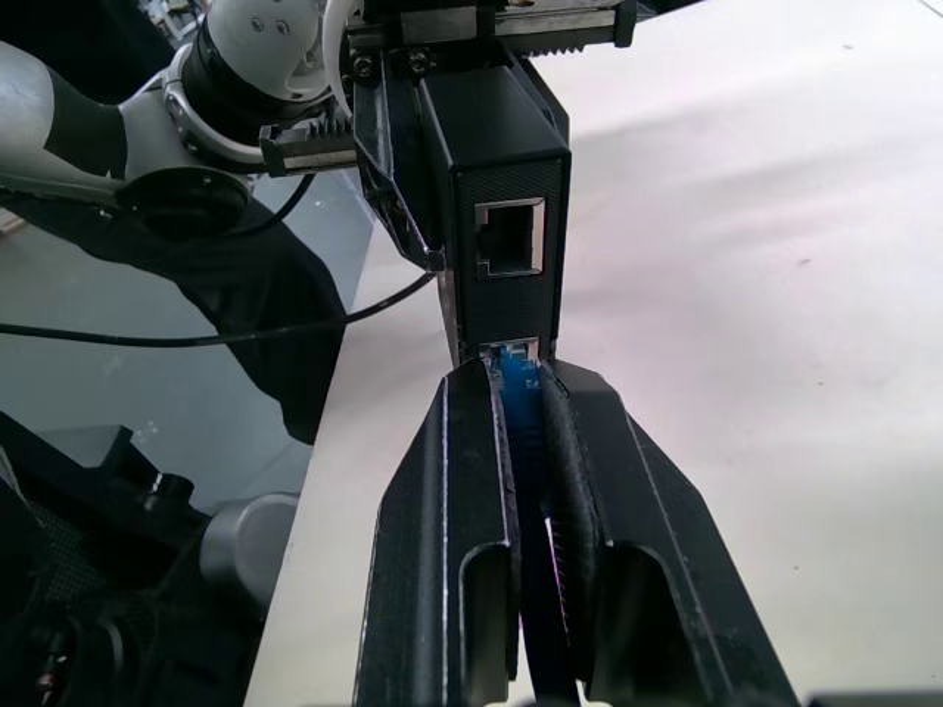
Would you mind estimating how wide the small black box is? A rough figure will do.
21 millimeters
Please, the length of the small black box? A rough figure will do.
52 millimeters
